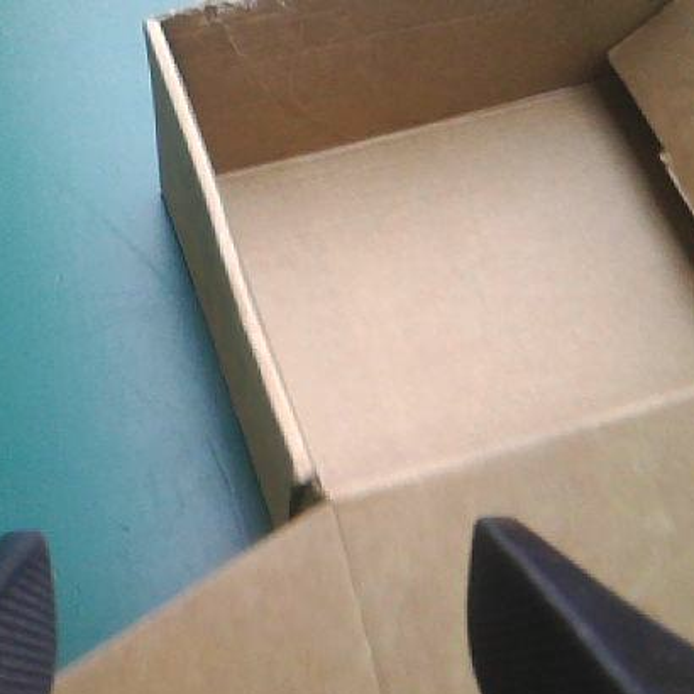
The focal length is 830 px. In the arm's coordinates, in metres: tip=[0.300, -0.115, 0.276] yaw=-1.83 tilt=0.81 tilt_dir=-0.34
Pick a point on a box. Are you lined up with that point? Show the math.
Box: pixel (481, 308)
Going straight down, the gripper lands at: (213, 692)
Error right in the picture: about 0.119 m
Error up in the picture: about 0.154 m
Picture right, in the arm's axes = (cos(yaw), sin(yaw)) = (cos(-1.83), sin(-1.83)) = (-0.256, -0.967)
Picture up, in the arm's axes = (-sin(yaw), cos(yaw)) = (0.967, -0.256)
Move = error right * picture right + error up * picture up = 0.119 * (-0.256, -0.967) + 0.154 * (0.967, -0.256) = (0.118, -0.154) m
Target = tip + move = (0.300, -0.115) + (0.118, -0.154) = (0.418, -0.269) m
Length of the move = sqrt(0.118^2 + (-0.154)^2) = 0.194 m
Lined up (within 0.02 m)? 0.194 >= 0.02, so no
